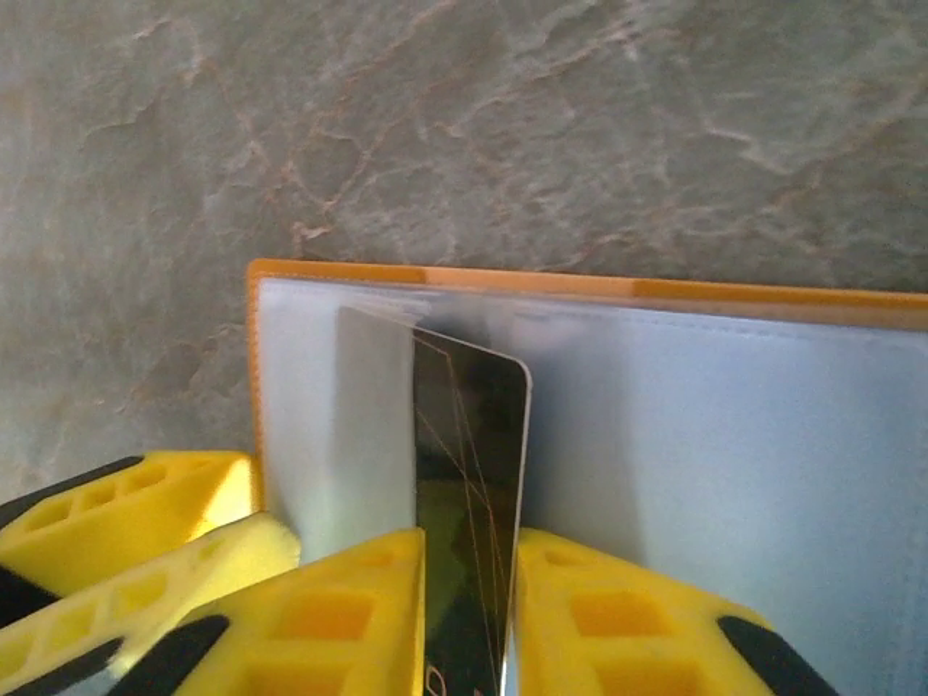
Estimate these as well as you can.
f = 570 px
The gripper's remaining advance to be level with the open card holder at x=580, y=283 is 2 cm.
The off-center distance of the open card holder at x=580, y=283 from the gripper centerline is 2 cm right.
Measured in the wrist cam image, the dark credit card at x=467, y=435's vertical distance from the end effector's aim line is 2 cm up.
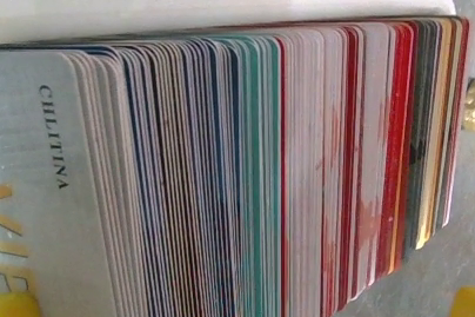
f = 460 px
The gripper's remaining advance to be level with the credit cards at x=247, y=187 is 2 cm.
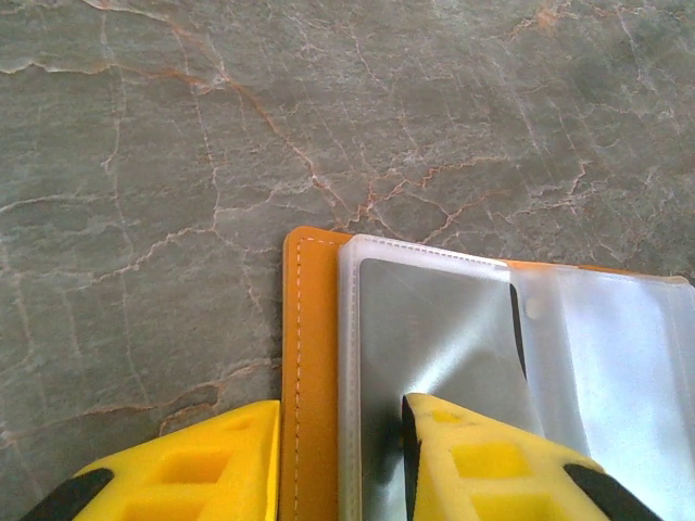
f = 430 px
The gripper's remaining advance to be level with the grey credit card at x=434, y=338 is 2 cm.
